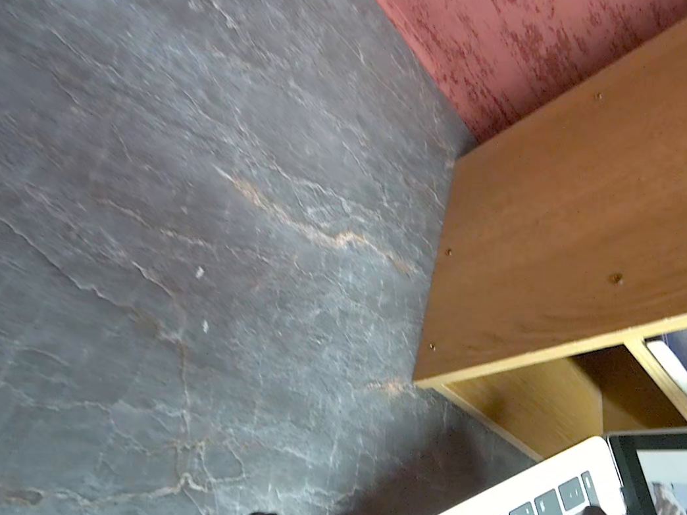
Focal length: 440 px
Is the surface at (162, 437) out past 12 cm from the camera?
yes
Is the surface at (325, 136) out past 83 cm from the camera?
no
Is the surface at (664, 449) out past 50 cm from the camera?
no
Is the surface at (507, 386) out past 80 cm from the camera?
no
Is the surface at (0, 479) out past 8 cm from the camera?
yes
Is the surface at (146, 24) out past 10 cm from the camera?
yes
